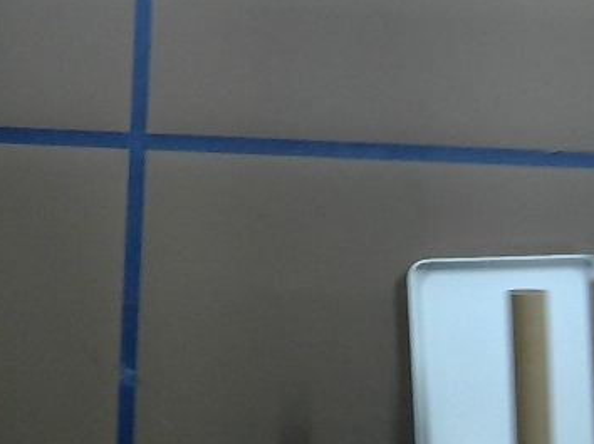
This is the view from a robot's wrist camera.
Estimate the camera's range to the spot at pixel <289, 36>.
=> 445 mm
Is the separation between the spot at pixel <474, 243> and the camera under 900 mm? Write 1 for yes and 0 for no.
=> 1
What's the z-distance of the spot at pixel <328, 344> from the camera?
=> 447 mm
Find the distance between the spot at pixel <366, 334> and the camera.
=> 446 mm
